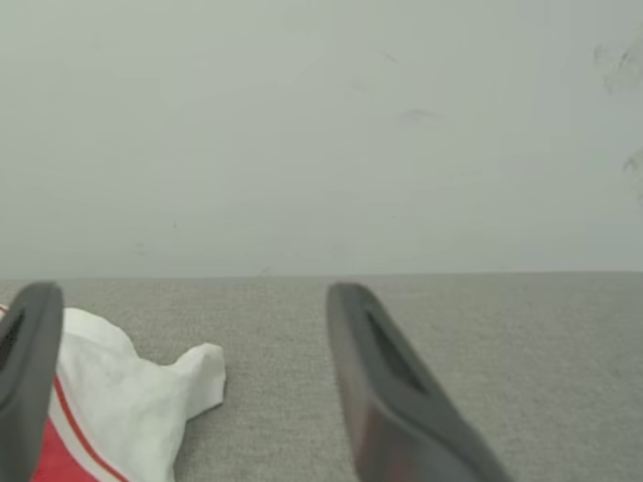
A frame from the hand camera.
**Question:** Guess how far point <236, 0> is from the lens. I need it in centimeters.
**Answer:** About 59.0 centimeters.

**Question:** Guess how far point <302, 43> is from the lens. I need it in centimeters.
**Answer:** About 60.9 centimeters.

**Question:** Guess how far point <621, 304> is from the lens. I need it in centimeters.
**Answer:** About 45.9 centimeters.

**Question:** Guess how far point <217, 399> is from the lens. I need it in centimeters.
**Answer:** About 32.9 centimeters.

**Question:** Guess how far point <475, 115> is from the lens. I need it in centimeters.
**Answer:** About 64.5 centimeters.

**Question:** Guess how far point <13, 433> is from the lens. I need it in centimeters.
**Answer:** About 7.7 centimeters.

